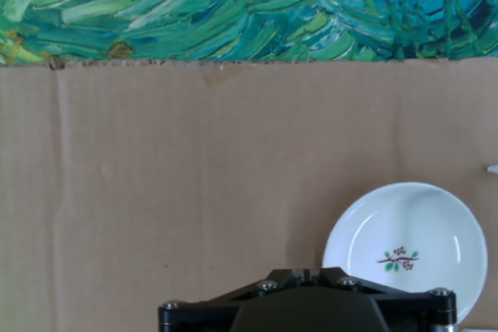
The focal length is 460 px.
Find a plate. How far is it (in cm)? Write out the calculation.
Position in the image: (405, 240)
Opposite edges: (345, 212), (486, 269)
Apparent span = √((486 - 345)² + (269 - 212)²) = 152 px
Actual span ≈ 9.7 cm
Distance = focal length · actual span / apparent span = 460 · 9.7 / 152 = 29.4 cm
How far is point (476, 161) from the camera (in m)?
0.30
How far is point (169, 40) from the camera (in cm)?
27.6
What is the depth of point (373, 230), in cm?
29.0
